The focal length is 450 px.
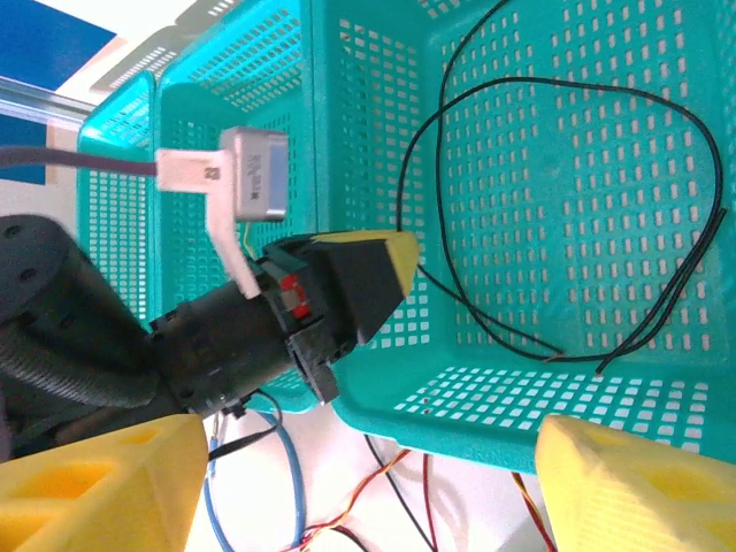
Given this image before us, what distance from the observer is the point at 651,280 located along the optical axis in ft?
0.91

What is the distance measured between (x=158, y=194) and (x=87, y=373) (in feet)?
1.26

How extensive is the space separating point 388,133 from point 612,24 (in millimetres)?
167

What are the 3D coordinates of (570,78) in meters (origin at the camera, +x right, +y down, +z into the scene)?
(0.143, -0.137, 0.311)

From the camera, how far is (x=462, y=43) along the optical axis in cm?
36.4

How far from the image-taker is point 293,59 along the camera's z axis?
17.53 inches

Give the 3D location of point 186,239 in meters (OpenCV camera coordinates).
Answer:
(-0.203, -0.041, 0.513)

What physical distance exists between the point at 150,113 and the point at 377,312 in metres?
0.42

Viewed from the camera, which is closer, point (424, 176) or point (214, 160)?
point (214, 160)

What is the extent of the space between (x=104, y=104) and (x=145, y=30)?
143 mm

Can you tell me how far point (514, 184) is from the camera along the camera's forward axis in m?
0.34

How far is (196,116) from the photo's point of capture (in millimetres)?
523

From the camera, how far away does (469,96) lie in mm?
363

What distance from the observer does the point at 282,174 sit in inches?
8.17

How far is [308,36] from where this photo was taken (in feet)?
1.11

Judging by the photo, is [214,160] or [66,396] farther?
[214,160]

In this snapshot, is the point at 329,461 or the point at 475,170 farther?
the point at 329,461

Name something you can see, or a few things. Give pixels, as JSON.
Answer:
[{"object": "black cable", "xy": [552, 82]}]
